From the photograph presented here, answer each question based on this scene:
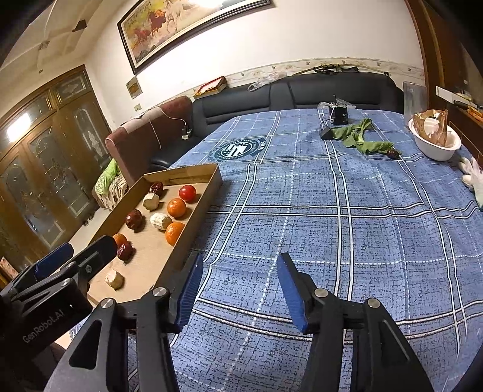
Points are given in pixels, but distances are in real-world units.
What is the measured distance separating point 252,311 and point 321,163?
0.273 meters

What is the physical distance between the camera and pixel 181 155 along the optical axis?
145.6 centimetres

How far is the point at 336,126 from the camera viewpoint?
16.92 inches

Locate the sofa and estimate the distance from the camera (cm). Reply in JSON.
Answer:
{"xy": [332, 90], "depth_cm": 96.0}

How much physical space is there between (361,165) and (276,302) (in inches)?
10.35

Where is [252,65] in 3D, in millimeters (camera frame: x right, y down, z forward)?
(122, -1239, 1260)

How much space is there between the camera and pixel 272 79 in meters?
1.142

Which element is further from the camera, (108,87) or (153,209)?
(108,87)

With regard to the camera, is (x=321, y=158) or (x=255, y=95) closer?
(x=321, y=158)

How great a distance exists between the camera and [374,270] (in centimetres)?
14.7

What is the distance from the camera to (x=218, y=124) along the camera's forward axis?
1498 mm

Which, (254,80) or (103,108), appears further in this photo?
(103,108)

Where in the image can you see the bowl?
(434, 147)

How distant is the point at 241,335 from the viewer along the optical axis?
0.472 feet

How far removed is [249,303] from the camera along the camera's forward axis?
16.9 cm

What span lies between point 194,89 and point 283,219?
1.955 metres

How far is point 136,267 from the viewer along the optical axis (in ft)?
0.772

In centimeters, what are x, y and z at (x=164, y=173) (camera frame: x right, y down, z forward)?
(-16.3, -7.8, 38.2)

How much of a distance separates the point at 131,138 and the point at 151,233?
4.521ft
